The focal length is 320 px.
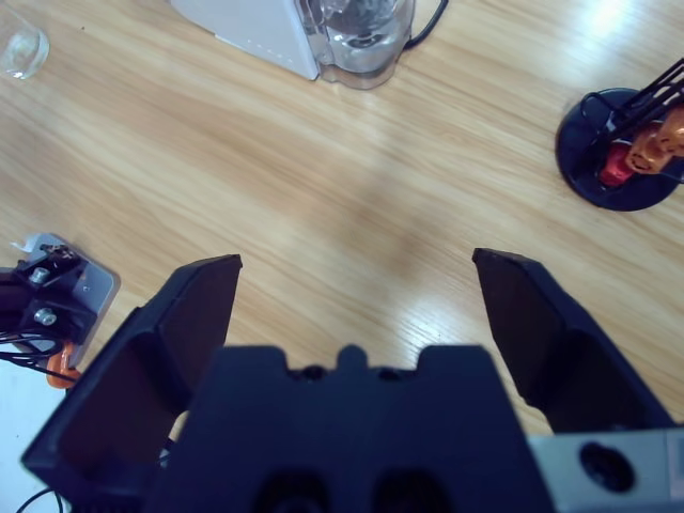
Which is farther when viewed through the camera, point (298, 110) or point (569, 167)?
point (298, 110)

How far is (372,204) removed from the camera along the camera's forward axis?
304 mm

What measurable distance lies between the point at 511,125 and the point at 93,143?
0.434m

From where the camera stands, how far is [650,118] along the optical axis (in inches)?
8.43

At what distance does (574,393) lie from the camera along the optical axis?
0.240 ft

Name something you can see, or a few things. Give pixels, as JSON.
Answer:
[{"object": "water tank", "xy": [357, 32]}]

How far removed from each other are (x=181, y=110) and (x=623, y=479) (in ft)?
1.358

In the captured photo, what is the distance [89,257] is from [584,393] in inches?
16.85

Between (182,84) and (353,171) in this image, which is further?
(182,84)

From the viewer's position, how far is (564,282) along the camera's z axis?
28.0cm

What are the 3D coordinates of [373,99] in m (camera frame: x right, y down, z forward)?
(0.023, -0.167, 0.309)

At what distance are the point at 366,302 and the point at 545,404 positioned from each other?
0.725ft

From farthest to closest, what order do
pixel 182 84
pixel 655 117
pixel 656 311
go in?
1. pixel 182 84
2. pixel 656 311
3. pixel 655 117

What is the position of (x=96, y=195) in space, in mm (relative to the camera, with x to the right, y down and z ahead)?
(-275, -83, 340)

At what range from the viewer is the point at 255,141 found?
32.2cm

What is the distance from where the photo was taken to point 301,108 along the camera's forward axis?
1.041 ft

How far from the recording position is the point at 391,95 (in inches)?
12.08

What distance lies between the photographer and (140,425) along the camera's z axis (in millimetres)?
70
